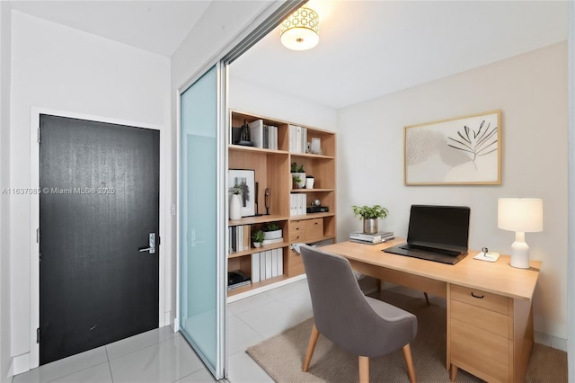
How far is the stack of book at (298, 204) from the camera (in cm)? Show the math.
Edge pixels: (297, 193), (297, 215)
Actual span ≈ 29.0 cm
Span in the image = 215 - 193 = 22 px
Focal length ≈ 270 px
Distance from the camera = focal length × actual span / span in the image = 270 × 29.0 / 22 = 355.9 cm
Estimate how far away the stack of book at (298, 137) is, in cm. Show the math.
Edge pixels: (297, 125), (297, 153)
Actual span ≈ 34.8 cm
Span in the image = 153 - 125 = 28 px
Distance from the camera = focal length × actual span / span in the image = 270 × 34.8 / 28 = 335.6 cm
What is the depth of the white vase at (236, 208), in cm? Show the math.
Edge pixels: (236, 193), (235, 220)
Actual span ≈ 29.8 cm
Span in the image = √((236 - 235)² + (220 - 193)²) = 27 px
Distance from the camera = focal length × actual span / span in the image = 270 × 29.8 / 27 = 298.0 cm
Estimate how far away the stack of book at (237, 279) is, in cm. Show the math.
Edge pixels: (227, 279), (250, 279)
Actual span ≈ 26.4 cm
Span in the image = 250 - 227 = 23 px
Distance from the camera = focal length × actual span / span in the image = 270 × 26.4 / 23 = 309.9 cm
